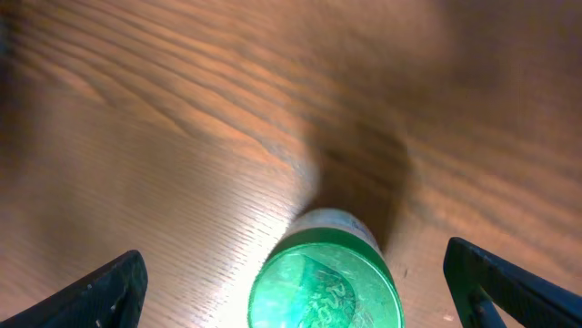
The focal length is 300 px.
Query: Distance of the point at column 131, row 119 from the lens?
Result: 23 centimeters
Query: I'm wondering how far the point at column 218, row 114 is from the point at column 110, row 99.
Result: 9 centimeters
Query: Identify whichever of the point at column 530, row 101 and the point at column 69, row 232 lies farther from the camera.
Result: The point at column 69, row 232
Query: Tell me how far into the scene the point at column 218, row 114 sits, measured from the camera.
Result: 22 centimeters
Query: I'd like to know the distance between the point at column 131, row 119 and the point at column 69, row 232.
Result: 11 centimeters
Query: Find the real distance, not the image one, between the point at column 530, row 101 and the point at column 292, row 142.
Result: 15 centimeters
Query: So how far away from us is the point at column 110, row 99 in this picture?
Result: 23 centimeters
